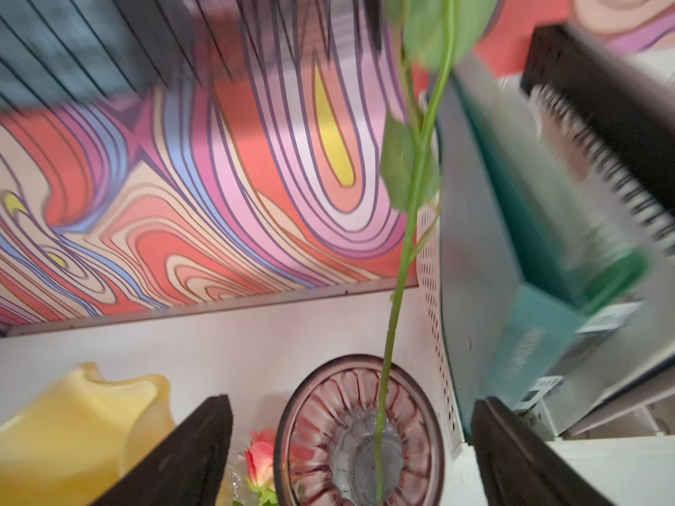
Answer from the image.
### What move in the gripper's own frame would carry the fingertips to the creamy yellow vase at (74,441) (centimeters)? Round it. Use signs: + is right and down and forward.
(-21, 13, 7)

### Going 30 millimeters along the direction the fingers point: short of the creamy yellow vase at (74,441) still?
Yes

